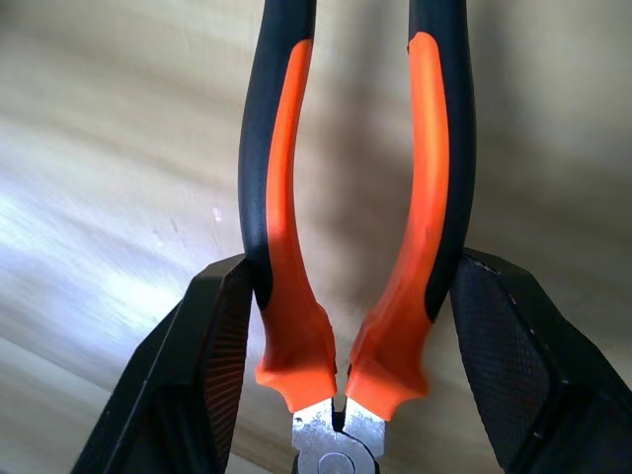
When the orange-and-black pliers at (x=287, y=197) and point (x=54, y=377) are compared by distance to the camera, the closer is the orange-and-black pliers at (x=287, y=197).
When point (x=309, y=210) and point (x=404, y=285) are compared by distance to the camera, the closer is point (x=404, y=285).
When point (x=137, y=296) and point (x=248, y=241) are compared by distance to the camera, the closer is point (x=248, y=241).
